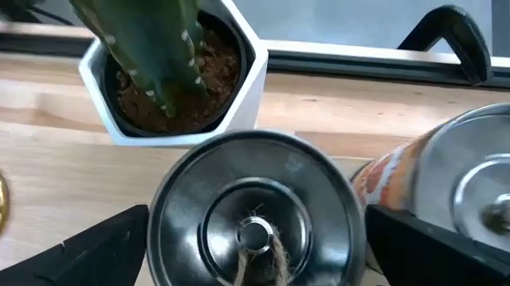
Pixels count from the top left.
the tin @ (447, 177) distance from lens = 10.5 centimeters
gripper line to the tin @ (447, 177), vertical (wrist cam) = up by 1.4 centimeters
L/R offset to the tin @ (447, 177) = right by 6.6 centimeters
